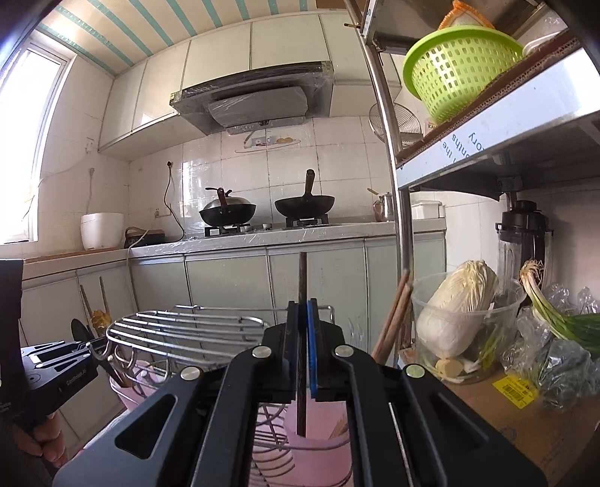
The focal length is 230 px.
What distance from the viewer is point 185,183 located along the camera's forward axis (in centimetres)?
145.5

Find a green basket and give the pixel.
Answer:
(458, 71)

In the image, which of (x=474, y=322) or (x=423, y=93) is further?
(x=474, y=322)

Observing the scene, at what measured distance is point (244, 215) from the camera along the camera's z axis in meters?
1.167

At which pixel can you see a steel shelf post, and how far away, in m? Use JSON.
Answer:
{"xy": [398, 225], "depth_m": 0.436}

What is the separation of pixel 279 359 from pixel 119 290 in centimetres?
117.9

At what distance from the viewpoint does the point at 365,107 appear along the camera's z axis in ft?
4.047

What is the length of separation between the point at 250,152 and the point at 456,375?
1547 mm

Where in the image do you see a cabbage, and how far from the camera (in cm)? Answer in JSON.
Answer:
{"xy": [461, 311], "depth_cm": 28.9}

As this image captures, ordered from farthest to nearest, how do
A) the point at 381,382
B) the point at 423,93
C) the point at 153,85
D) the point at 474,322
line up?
the point at 153,85 > the point at 474,322 > the point at 423,93 > the point at 381,382

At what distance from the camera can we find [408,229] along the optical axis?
423 millimetres

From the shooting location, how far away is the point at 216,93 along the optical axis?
96.1cm

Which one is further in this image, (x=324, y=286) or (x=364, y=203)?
(x=364, y=203)

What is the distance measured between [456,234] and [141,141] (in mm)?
1919

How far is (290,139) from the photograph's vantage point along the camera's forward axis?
4.598 ft

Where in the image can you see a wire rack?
[188,333]

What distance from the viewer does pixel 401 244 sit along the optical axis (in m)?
0.433

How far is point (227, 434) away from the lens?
4.1cm

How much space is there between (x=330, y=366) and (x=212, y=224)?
1.197m

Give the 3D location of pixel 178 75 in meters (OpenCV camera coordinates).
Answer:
(-0.786, -1.095, 0.995)

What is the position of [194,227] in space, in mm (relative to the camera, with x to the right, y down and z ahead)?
(-746, -141, 1478)

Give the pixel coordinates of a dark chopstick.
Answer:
(302, 277)
